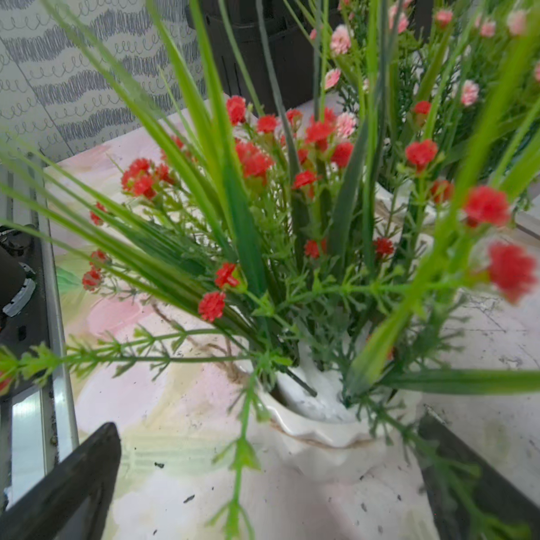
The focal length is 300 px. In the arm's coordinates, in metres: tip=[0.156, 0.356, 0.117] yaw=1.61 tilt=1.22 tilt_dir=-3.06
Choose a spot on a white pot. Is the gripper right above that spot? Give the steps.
White pot: at (322, 420)
Where the gripper would land: (287, 495)
Error right in the image ≈ 0.019 m
Error up in the image ≈ 0.012 m
Image right, in the arm's axes = (cos(yaw), sin(yaw)) = (cos(1.61), sin(1.61)) = (-0.039, 0.999)
Image up, in the arm's axes = (-sin(yaw), cos(yaw)) = (-0.999, -0.039)
Move = error right × image right + error up × image up = 0.019 × (-0.039, 0.999) + 0.012 × (-0.999, -0.039) = (-0.013, 0.019) m
Goal = tip + move = (0.156, 0.356) + (-0.013, 0.019) = (0.143, 0.375) m
Length of the move = √((-0.013)² + 0.019²) = 0.023 m
Lined up (within 0.02 m)? 0.023 ≥ 0.02, so no
